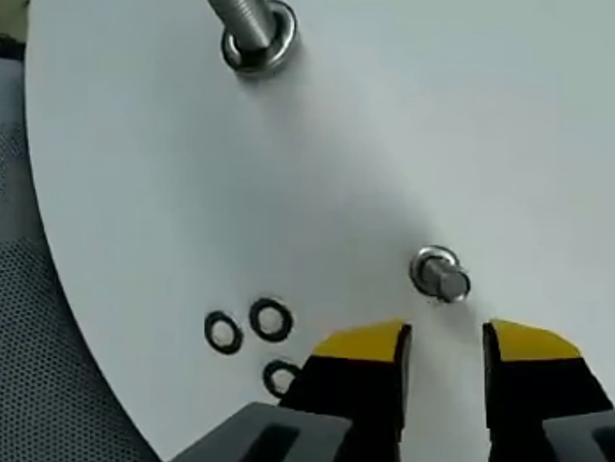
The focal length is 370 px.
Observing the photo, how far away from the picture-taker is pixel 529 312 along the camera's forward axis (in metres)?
0.13

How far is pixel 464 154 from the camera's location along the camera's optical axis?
0.14 metres

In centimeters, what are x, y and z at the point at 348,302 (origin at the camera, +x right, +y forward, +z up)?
(1.5, 15.1, -2.9)

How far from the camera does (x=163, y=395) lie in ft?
0.56

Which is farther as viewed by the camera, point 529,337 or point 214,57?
point 214,57

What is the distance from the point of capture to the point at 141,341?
0.17 m

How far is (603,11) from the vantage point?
0.409 ft

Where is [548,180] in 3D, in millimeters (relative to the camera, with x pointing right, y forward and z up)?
(101, 132, 19)

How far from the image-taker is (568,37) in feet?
0.43

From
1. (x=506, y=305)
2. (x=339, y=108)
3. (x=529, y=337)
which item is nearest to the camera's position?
(x=529, y=337)

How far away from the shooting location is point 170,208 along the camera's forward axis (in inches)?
6.81

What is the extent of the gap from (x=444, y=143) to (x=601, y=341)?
0.381ft

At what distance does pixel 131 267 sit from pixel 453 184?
0.528 ft

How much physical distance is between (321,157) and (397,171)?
3.3cm

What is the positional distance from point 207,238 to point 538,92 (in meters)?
0.17

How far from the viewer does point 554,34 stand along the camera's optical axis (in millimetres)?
132

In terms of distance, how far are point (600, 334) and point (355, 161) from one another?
0.441 feet

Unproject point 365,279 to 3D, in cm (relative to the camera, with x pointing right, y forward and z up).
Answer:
(2.3, 14.9, -2.0)

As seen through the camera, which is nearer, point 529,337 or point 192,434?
point 529,337

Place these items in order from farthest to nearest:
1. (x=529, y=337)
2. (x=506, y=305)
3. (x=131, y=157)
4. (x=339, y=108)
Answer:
(x=131, y=157) → (x=339, y=108) → (x=506, y=305) → (x=529, y=337)

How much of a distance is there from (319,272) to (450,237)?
0.06 metres

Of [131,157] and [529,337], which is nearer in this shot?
[529,337]

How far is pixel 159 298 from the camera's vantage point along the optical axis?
17.3 cm
